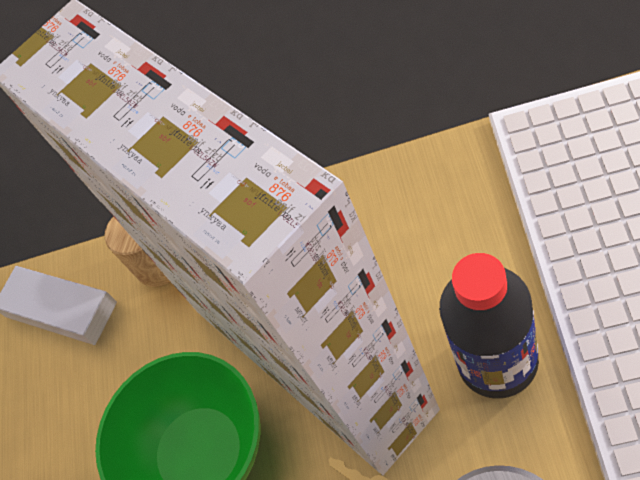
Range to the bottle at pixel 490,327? 20.5 inches.
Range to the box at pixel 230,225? 14.6 inches.
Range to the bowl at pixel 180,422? 25.6 inches.
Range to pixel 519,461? 22.9 inches.
